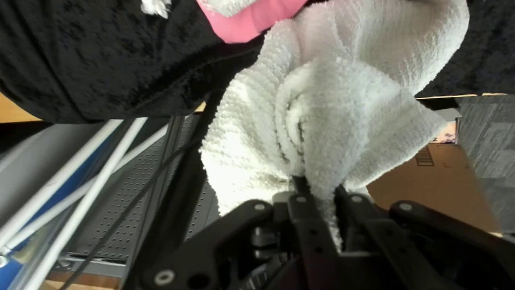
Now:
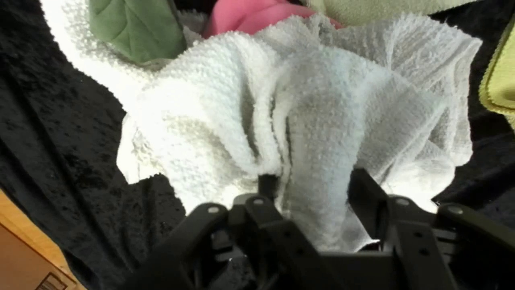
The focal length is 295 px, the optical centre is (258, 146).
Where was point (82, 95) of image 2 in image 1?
out of view
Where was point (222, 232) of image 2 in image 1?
on the gripper
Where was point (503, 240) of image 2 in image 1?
on the gripper
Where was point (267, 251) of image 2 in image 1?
on the gripper
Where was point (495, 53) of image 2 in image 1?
out of view
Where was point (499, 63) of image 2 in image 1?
out of view
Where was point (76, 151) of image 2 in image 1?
out of view
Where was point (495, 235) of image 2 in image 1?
on the gripper
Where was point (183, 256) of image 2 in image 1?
on the gripper
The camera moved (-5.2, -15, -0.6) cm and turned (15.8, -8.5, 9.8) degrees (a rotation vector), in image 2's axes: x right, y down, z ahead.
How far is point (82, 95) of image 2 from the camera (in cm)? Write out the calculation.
Same point in image 1: out of view, so can't triangulate
Depth by eye: about 28.6 cm
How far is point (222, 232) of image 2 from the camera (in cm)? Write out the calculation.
Same point in image 1: it moves with the camera, so can't triangulate
Depth by eye: about 11.3 cm
